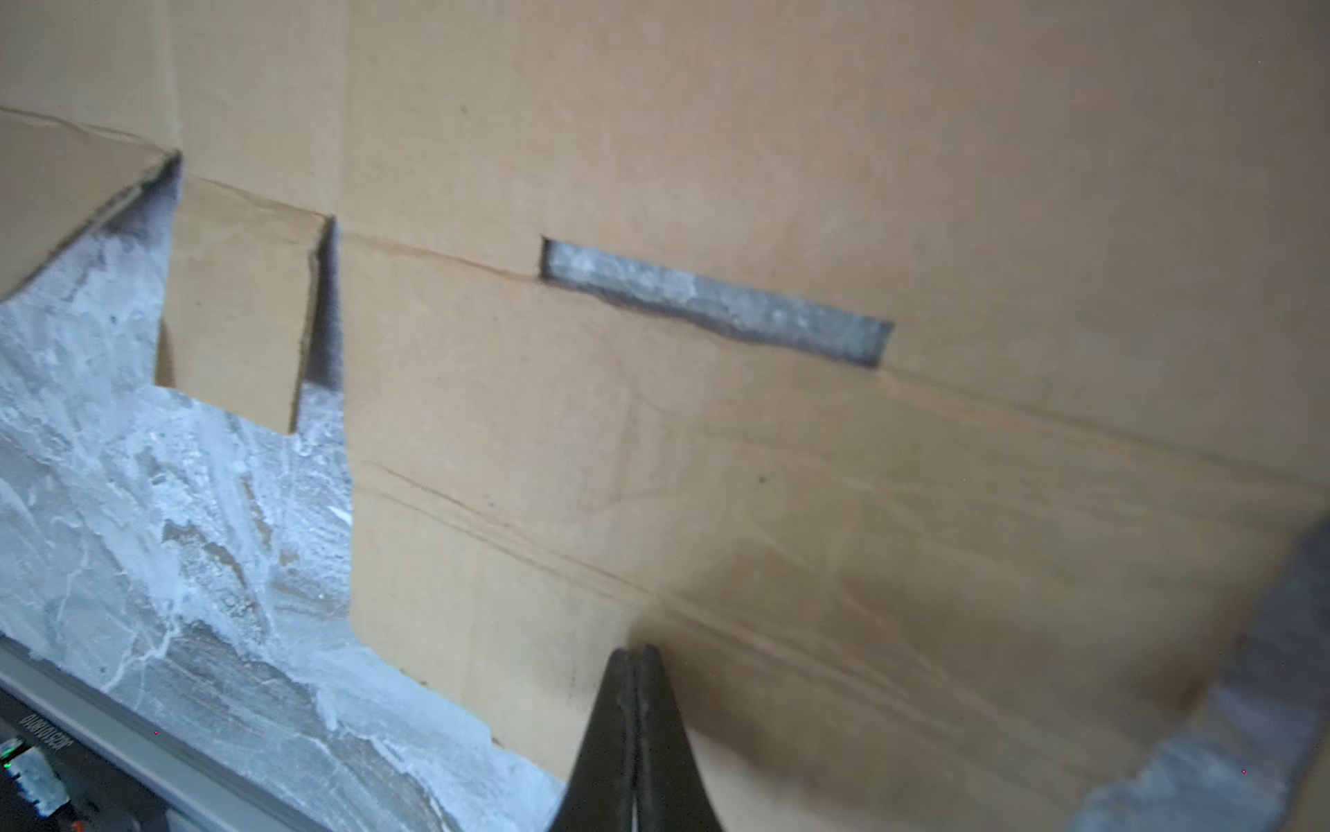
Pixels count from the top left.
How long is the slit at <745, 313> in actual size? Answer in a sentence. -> The physical length of the slit at <745, 313> comes to roughly 0.060 m.
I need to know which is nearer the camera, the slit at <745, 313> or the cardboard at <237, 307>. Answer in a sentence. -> Comparing how far the slit at <745, 313> and the cardboard at <237, 307> are from the camera, the nearer is the slit.
